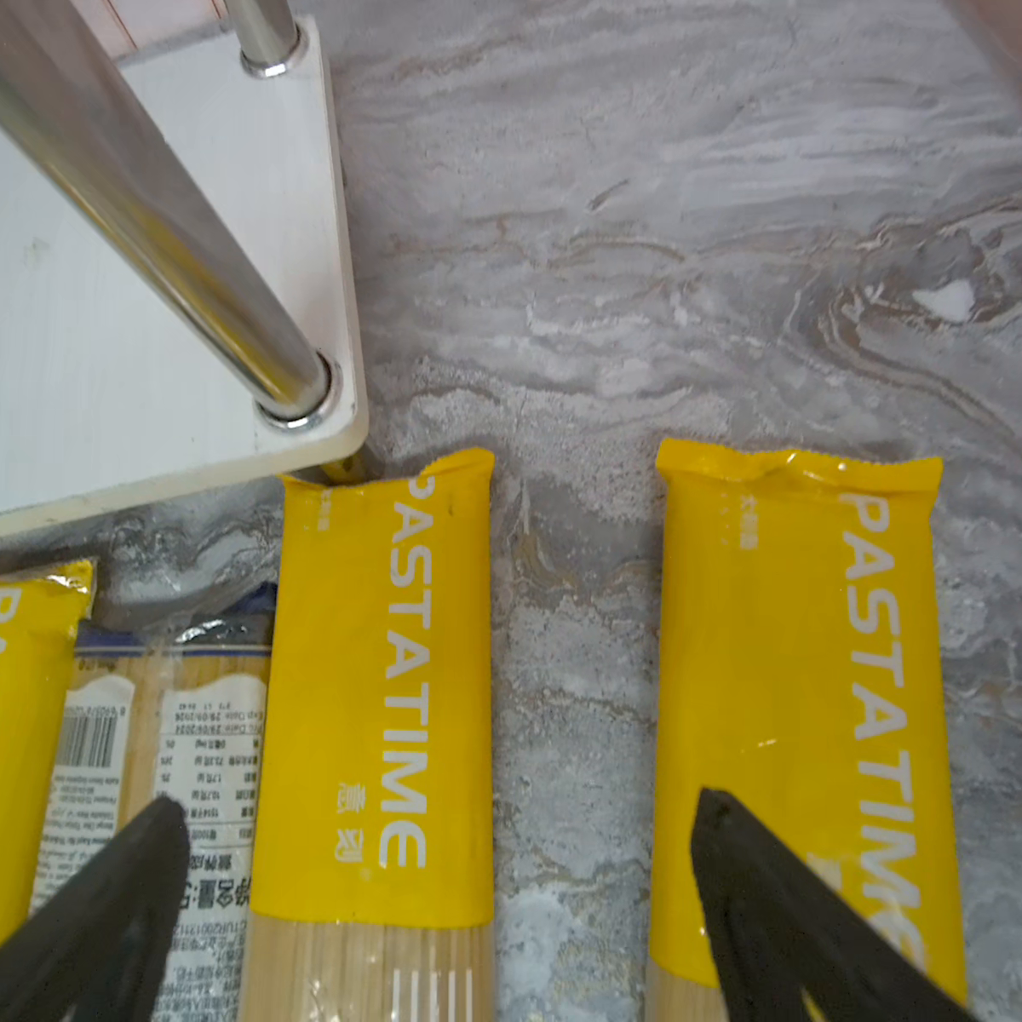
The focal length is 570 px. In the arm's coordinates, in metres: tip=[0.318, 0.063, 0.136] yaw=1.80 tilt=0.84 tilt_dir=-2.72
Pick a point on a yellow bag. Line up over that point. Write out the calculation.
Yellow bag: at (371, 691)
Spot straight below the gripper: (496, 770)
Error right in the picture ≈ -0.043 m
Error up in the picture ≈ 0.026 m
Picture right, in the arm's axes = (cos(yaw), sin(yaw)) = (cos(1.80), sin(1.80)) = (-0.227, 0.974)
Picture up, in the arm's axes = (-sin(yaw), cos(yaw)) = (-0.974, -0.227)
Move = error right · picture right + error up · picture up = -0.043 · (-0.227, 0.974) + 0.026 · (-0.974, -0.227) = (-0.016, -0.048) m
Target = tip + move = (0.318, 0.063) + (-0.016, -0.048) = (0.302, 0.015) m
Distance to move = √((-0.016)² + (-0.048)²) = 0.051 m
Lined up already (within 0.02 m)? 0.051 ≥ 0.02, so no
